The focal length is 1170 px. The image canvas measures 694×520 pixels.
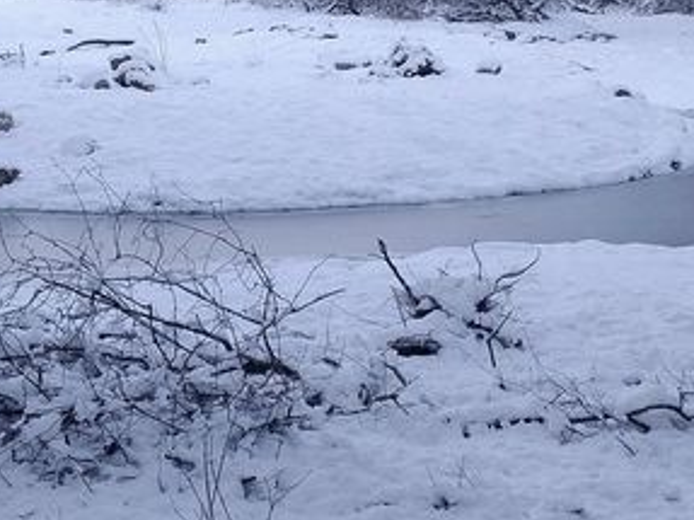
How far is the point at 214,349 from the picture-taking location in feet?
19.2

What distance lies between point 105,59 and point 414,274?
1445 centimetres

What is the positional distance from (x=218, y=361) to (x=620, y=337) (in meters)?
2.59

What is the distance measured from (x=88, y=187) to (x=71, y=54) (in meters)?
12.0

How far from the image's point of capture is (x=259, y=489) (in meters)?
4.86

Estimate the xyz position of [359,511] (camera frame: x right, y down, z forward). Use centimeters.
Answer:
(4, 100, 475)

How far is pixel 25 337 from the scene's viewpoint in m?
5.47

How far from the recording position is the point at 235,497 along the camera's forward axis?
4828mm

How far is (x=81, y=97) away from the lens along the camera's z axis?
56.7ft

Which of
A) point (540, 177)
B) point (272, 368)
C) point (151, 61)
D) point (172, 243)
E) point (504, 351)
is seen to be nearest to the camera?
point (272, 368)

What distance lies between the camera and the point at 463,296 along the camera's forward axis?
6834mm

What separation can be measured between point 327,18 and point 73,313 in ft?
102

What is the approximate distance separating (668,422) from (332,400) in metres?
1.56

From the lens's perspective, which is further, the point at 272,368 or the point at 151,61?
the point at 151,61

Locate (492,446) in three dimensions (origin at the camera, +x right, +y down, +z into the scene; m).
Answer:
(0.65, 0.83, 5.36)

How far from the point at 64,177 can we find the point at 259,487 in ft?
33.7

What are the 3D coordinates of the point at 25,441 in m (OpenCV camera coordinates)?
(-1.36, 0.76, 4.96)

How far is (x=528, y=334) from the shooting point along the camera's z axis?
6933 millimetres

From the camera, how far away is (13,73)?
21031 millimetres

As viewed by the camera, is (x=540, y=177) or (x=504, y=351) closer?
(x=504, y=351)

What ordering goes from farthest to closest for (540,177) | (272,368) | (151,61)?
(151,61) → (540,177) → (272,368)

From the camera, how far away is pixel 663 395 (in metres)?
5.52
